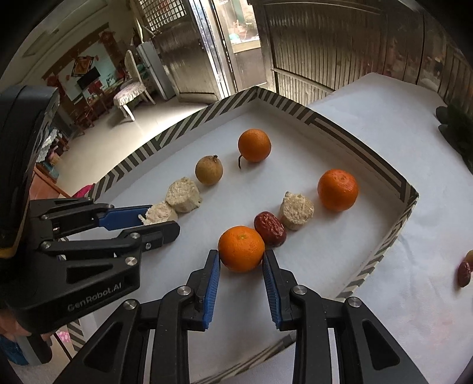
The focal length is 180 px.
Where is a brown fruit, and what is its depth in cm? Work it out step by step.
Pixel: (270, 228)
Edges: (259, 213), (281, 244)
Size in the image = sqrt((281 - 259)^2 + (244 - 213)^2) = 38 px
Real size ≈ 2.7 cm
Distance from the camera = focal length * real size / size in the image = 180 * 2.7 / 38 = 12.8 cm
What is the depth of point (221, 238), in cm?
12.1
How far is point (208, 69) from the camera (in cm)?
134.9
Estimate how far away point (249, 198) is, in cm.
15.7
